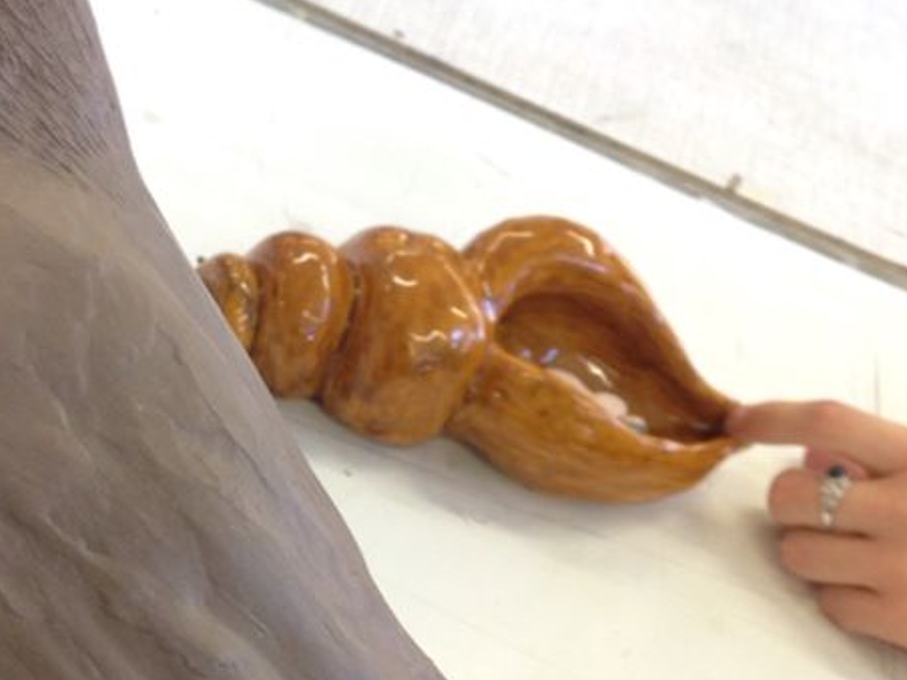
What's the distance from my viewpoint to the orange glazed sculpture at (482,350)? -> 0.798 meters from the camera.
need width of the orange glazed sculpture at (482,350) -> Around 0.083 meters, I'd say.
